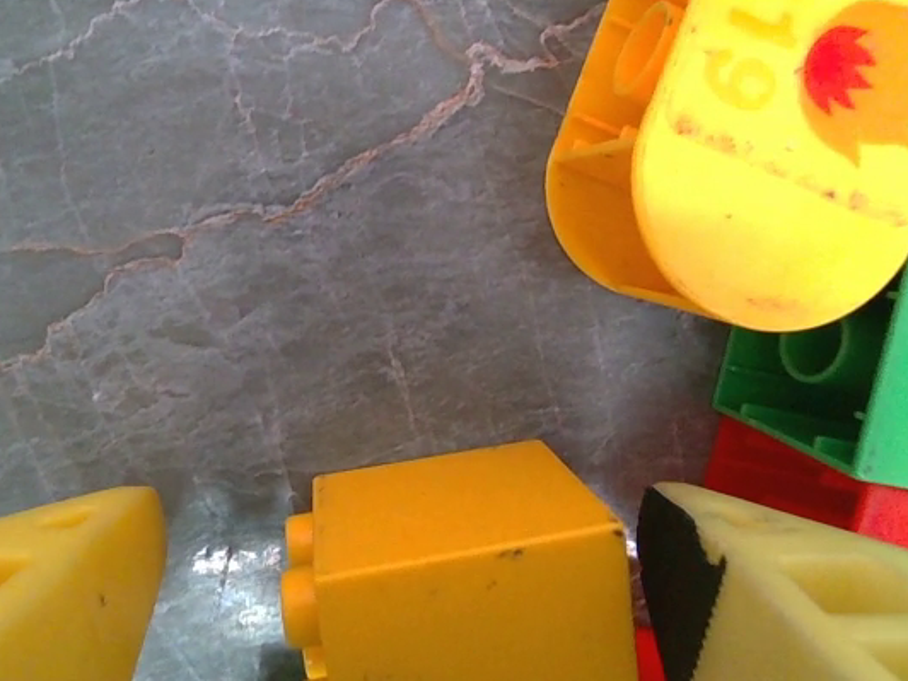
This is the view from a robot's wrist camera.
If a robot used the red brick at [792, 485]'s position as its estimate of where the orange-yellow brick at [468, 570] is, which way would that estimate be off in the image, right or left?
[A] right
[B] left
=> A
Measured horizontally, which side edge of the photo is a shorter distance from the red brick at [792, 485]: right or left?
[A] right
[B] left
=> A
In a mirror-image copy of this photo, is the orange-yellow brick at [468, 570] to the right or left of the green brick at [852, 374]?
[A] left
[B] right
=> B
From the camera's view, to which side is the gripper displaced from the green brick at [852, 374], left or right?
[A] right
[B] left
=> B
